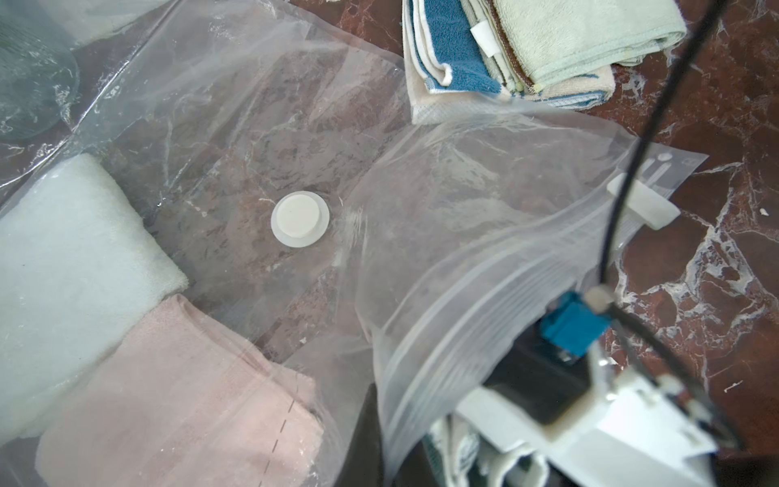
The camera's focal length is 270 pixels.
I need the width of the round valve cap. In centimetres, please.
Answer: 5.9 centimeters
